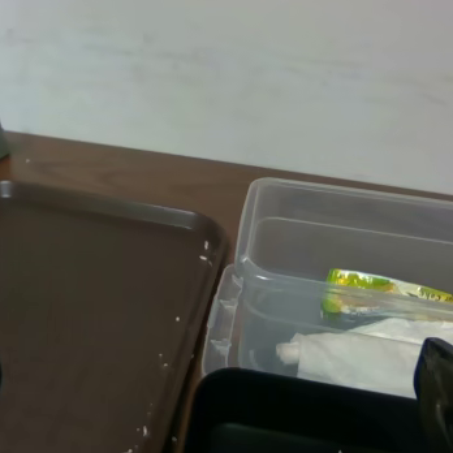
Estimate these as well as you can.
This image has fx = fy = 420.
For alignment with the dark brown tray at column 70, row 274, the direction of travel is left.
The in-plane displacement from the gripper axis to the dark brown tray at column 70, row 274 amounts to 4.6 inches left and 5.0 inches down.
